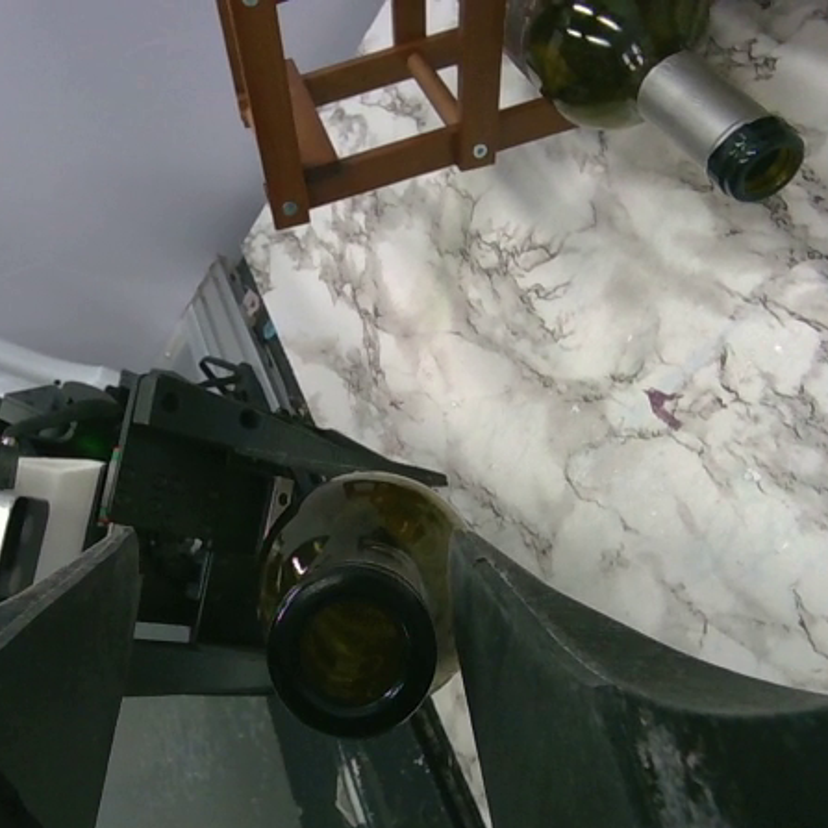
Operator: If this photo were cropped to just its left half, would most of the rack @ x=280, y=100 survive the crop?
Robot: Yes.
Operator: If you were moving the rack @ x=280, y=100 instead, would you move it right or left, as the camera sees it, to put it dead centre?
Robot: Right.
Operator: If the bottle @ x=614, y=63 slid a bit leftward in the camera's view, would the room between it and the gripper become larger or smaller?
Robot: Smaller.
